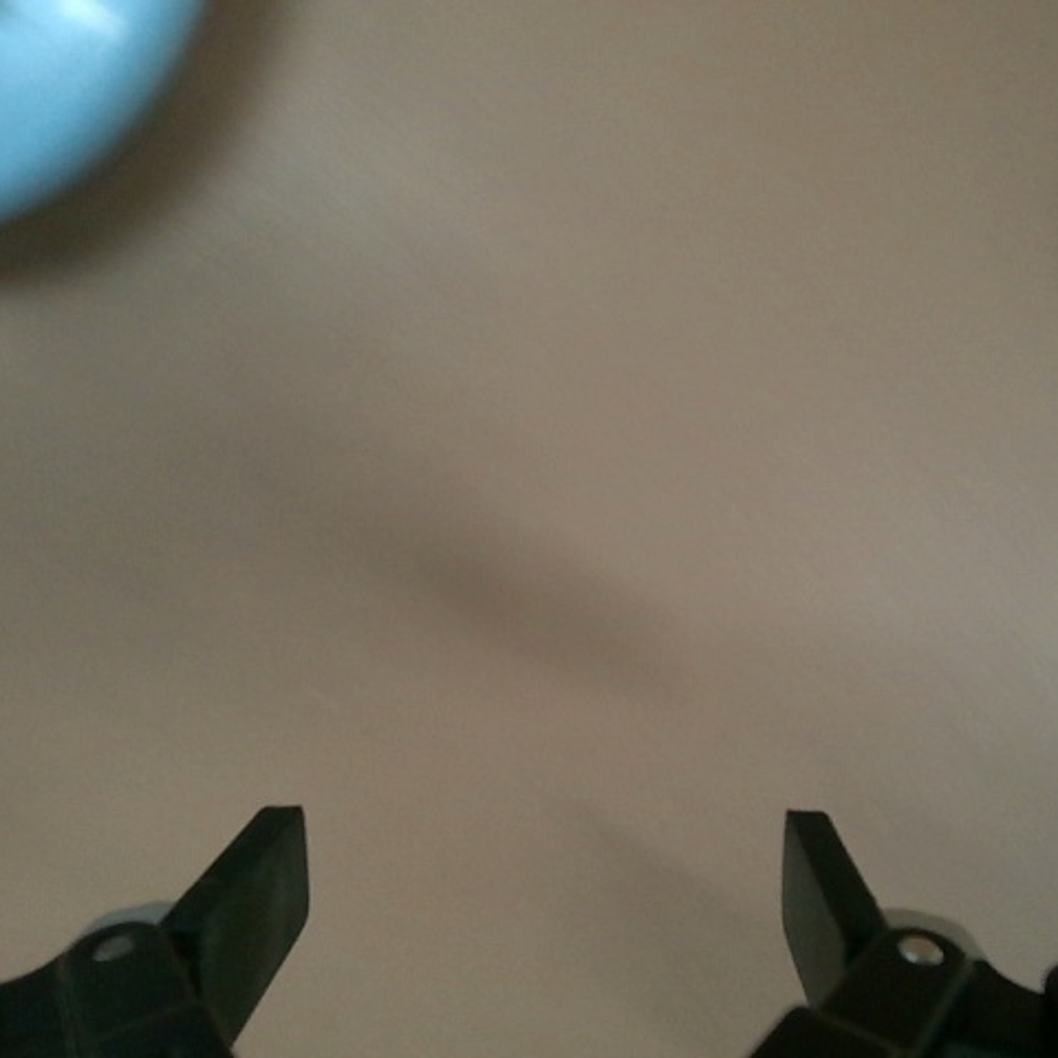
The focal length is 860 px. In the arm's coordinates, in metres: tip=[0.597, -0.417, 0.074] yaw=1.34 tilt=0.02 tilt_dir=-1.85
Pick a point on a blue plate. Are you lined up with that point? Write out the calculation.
Blue plate: at (9, 93)
Where the gripper would land: (569, 730)
Offset right in the picture ~ -0.142 m
Offset up in the picture ~ 0.177 m
Picture right, in the arm's axes = (cos(yaw), sin(yaw)) = (cos(1.34), sin(1.34)) = (0.229, 0.973)
Picture up, in the arm's axes = (-sin(yaw), cos(yaw)) = (-0.973, 0.229)
Move = offset right * picture right + offset up * picture up = -0.142 * (0.229, 0.973) + 0.177 * (-0.973, 0.229) = (-0.205, -0.098) m
New position = tip + move = (0.597, -0.417) + (-0.205, -0.098) = (0.392, -0.515) m
Length of the move = sqrt((-0.205)**2 + (-0.098)**2) = 0.227 m
Lined up (within 0.02 m)? 0.227 >= 0.02, so no
